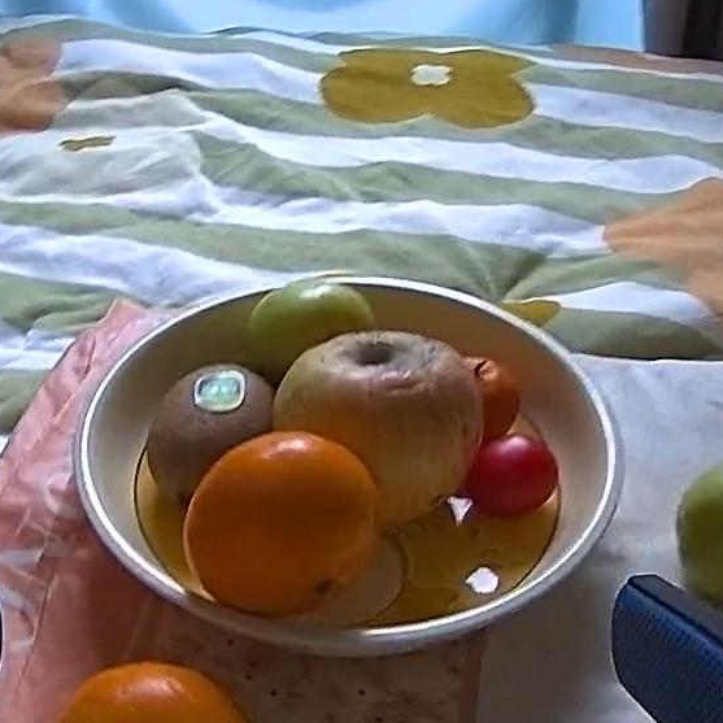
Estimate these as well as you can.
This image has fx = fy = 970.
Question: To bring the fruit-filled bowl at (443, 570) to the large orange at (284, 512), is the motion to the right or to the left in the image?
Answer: left

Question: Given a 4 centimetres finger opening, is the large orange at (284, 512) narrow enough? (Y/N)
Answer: N

